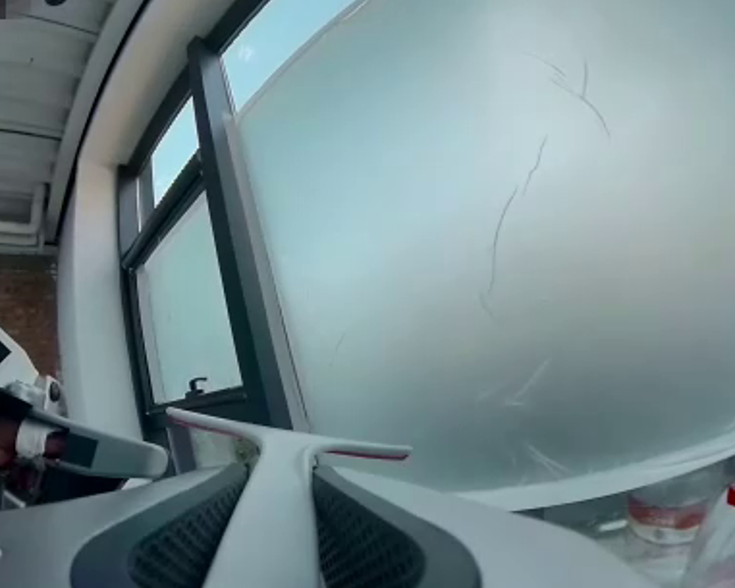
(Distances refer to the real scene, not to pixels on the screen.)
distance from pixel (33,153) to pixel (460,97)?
244.5 centimeters

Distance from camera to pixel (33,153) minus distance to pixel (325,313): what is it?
36.8 centimeters

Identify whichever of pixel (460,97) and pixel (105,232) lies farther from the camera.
pixel (105,232)

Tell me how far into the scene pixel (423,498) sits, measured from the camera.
8.0 centimeters

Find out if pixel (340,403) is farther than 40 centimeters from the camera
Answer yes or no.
yes

